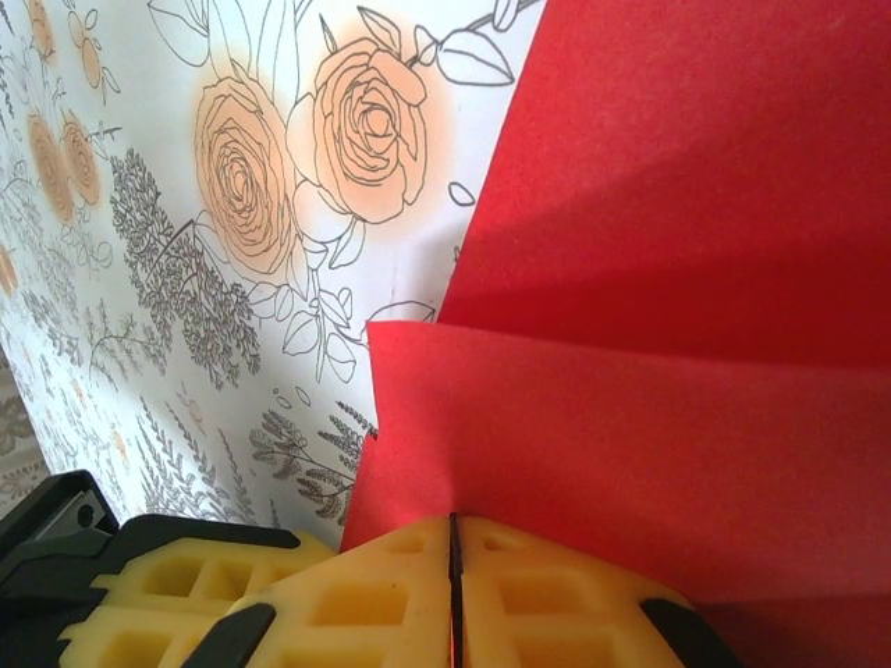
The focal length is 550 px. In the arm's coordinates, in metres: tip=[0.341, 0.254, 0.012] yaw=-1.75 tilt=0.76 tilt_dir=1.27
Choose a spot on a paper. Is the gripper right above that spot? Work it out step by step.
Paper: at (655, 418)
Where the gripper would land: (462, 535)
Gap right in the image ≈ 0.030 m
Gap up in the image ≈ 0.035 m
Image right, in the arm's axes = (cos(yaw), sin(yaw)) = (cos(-1.75), sin(-1.75)) = (-0.178, -0.984)
Image up, in the arm's axes = (-sin(yaw), cos(yaw)) = (0.984, -0.178)
Move = gap right * image right + gap up * image up = 0.030 * (-0.178, -0.984) + 0.035 * (0.984, -0.178) = (0.029, -0.036) m
New position = tip + move = (0.341, 0.254) + (0.029, -0.036) = (0.370, 0.218) m
Length of the move = sqrt(0.029^2 + (-0.036)^2) = 0.046 m
Lined up (within 0.02 m)? 0.046 >= 0.02, so no
